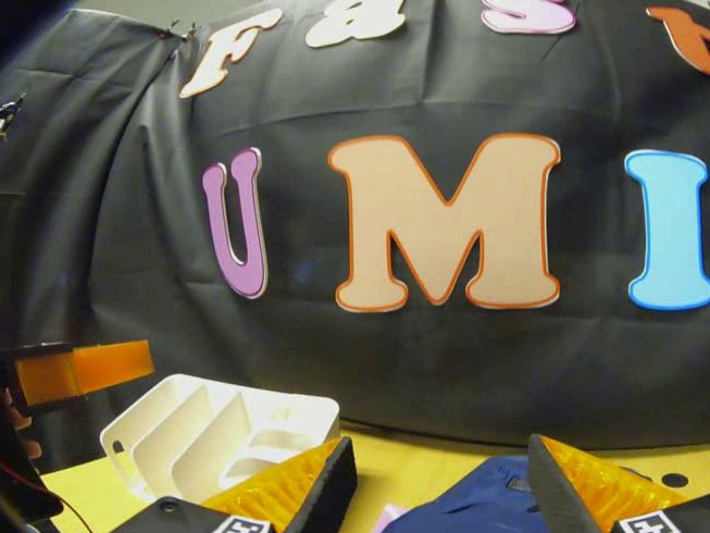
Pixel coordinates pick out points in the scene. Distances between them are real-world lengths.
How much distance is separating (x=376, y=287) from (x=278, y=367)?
0.988 ft

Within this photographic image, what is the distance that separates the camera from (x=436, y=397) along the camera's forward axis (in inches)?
20.99

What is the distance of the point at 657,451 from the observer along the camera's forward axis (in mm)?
357

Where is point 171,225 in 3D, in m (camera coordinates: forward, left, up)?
(0.660, 0.395, 0.103)

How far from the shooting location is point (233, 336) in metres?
0.680

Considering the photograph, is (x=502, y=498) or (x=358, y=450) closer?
(x=502, y=498)

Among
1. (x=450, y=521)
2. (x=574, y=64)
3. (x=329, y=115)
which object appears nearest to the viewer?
(x=450, y=521)

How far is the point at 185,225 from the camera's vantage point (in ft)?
2.148

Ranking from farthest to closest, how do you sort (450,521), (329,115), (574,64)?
(329,115) → (574,64) → (450,521)

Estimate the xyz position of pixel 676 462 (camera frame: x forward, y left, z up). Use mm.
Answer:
(307, -529, -385)

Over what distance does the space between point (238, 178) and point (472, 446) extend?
2.287ft

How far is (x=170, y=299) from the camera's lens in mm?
696

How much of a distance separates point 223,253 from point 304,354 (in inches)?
10.45

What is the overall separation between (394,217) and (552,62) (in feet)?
1.230

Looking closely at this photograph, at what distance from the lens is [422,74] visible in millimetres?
466

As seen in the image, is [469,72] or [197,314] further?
[197,314]

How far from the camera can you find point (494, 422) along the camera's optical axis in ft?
1.627

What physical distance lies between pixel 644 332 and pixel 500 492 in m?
0.337

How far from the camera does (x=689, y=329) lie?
333 mm

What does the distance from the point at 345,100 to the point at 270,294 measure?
1.320 feet

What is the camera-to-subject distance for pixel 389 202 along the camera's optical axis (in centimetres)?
49.7

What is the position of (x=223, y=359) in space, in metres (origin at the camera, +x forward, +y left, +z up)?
(0.698, 0.296, -0.215)

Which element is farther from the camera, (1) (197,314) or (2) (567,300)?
(1) (197,314)
